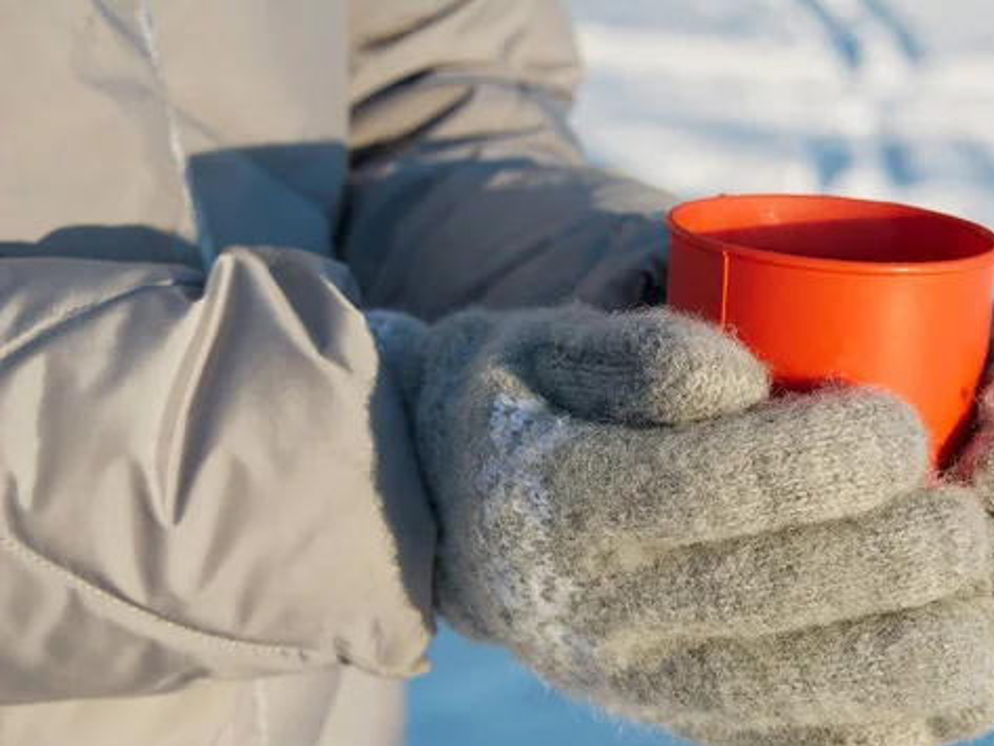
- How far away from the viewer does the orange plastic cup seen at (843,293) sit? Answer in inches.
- 17.4 inches from the camera.
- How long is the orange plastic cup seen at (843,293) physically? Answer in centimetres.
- around 8.5 centimetres
